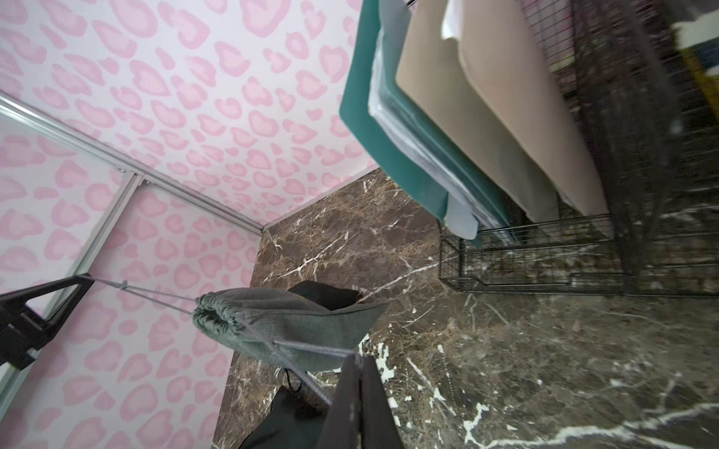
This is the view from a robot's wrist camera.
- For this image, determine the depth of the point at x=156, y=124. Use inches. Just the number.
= 24.4
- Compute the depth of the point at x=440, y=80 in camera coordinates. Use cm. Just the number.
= 20.1
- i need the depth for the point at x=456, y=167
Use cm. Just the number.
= 23.4
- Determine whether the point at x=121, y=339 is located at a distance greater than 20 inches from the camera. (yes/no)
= yes
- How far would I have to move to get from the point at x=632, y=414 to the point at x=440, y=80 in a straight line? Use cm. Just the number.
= 34.8
